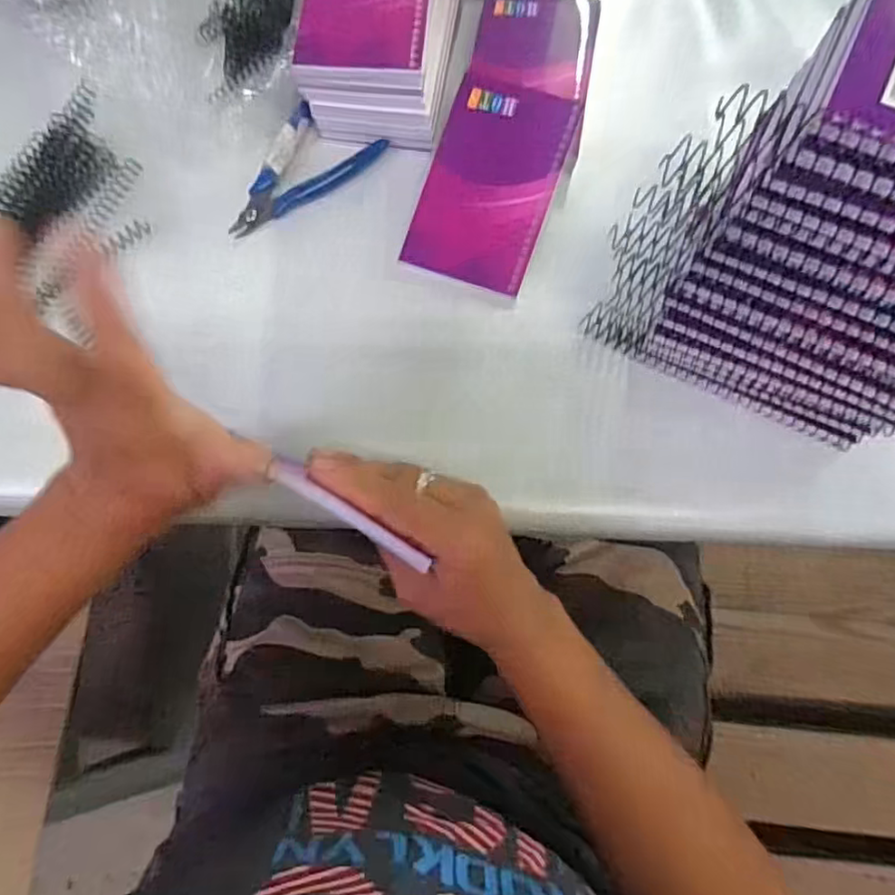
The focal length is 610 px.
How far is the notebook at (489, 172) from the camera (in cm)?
38.7
